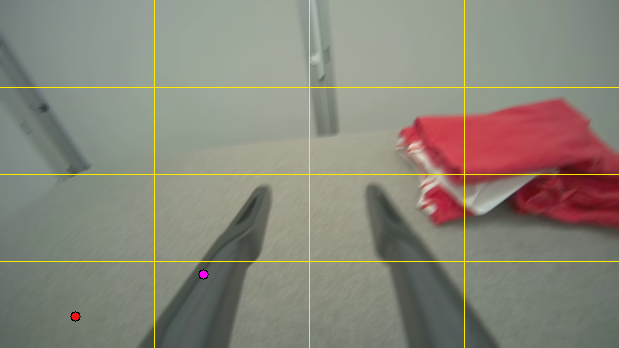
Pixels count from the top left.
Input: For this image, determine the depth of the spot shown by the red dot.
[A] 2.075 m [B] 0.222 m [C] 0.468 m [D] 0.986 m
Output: [B]
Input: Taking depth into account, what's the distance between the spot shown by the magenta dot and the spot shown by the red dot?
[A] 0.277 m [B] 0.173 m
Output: [A]
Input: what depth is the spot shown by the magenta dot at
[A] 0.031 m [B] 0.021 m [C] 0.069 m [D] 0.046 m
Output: [C]
